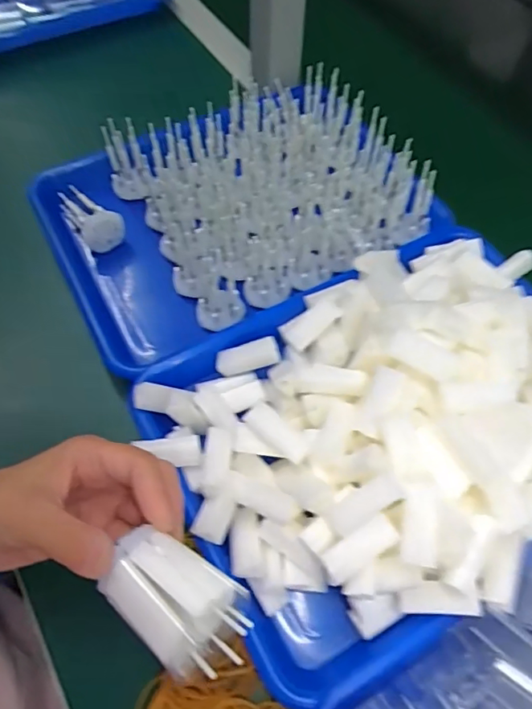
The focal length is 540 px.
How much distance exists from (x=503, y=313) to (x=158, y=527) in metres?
0.259

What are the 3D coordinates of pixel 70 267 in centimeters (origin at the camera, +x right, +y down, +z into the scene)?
(-17.0, -7.6, 46.8)

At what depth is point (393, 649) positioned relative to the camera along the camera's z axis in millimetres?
320

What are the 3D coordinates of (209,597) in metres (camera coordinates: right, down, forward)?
(-0.025, 0.109, 0.242)

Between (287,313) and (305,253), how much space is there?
0.266 feet

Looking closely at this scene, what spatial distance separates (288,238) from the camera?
479 mm

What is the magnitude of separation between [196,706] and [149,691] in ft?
0.109

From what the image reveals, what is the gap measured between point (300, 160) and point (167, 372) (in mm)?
262

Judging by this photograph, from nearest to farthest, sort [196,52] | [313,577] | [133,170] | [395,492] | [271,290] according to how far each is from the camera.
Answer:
[395,492], [313,577], [271,290], [133,170], [196,52]

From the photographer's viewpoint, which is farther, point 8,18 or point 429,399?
point 8,18

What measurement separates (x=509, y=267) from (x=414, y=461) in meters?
0.211

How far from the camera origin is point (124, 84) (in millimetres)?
700

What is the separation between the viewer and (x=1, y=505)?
276mm

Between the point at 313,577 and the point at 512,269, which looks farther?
the point at 512,269

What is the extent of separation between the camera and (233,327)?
0.426m

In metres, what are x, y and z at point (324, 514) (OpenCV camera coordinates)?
(0.034, 0.094, 0.318)

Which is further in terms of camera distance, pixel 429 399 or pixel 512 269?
pixel 512 269

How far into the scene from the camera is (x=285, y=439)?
0.350 m

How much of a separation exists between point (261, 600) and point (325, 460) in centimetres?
9.6

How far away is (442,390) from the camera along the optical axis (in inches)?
13.56

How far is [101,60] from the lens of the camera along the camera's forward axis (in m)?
0.700

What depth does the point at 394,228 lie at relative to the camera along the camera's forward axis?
49.2 cm

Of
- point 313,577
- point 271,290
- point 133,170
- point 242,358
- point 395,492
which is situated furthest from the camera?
point 133,170
